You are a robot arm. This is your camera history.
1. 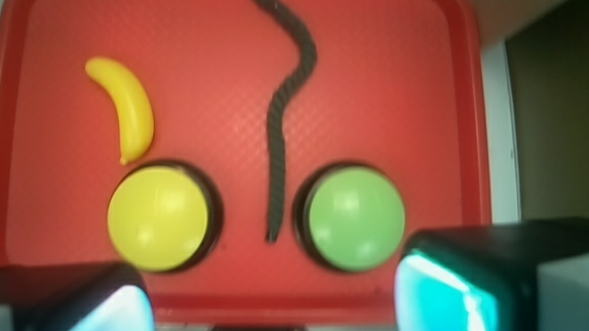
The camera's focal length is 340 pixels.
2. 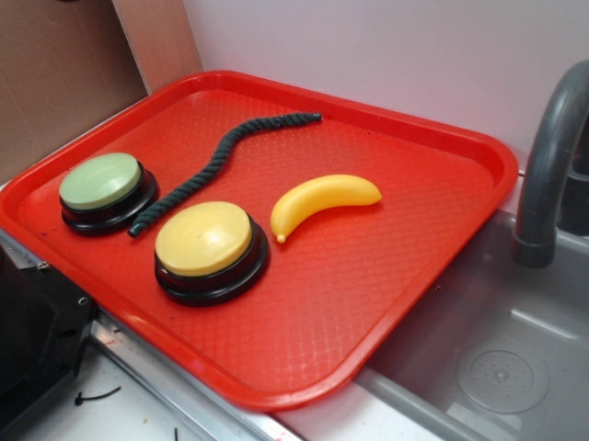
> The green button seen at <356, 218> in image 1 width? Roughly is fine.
71 millimeters
